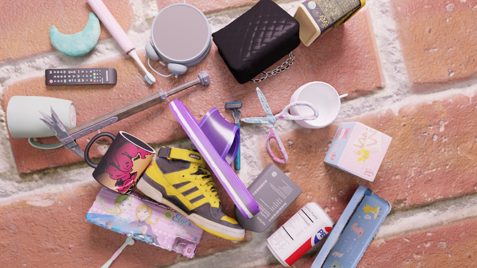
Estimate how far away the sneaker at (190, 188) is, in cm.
67.0
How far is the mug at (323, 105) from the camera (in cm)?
69.7
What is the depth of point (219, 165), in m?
0.618
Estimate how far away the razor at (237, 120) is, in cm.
71.8
